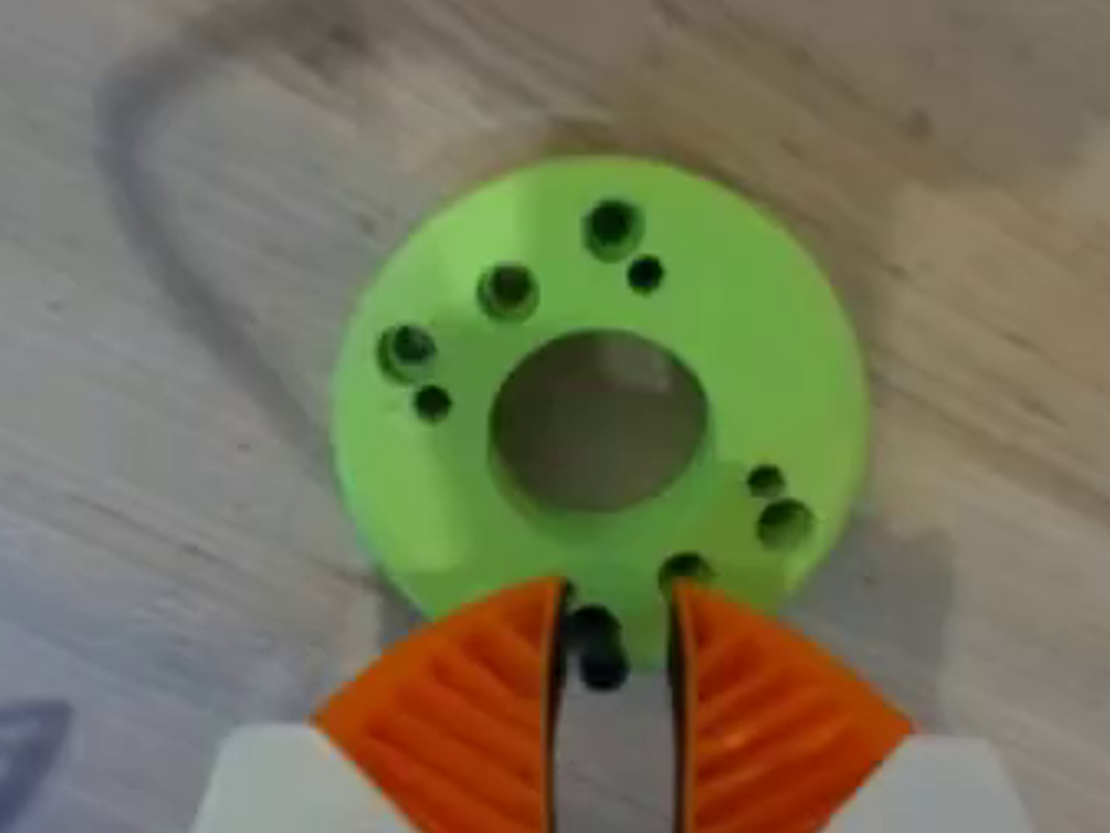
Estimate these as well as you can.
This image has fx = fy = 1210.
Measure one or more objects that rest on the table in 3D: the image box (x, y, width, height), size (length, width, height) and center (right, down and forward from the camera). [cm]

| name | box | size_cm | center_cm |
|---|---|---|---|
| green round plastic disc | [333, 158, 533, 507] | [8.6, 7.9, 2.0] | [0.8, -0.3, 20.9] |

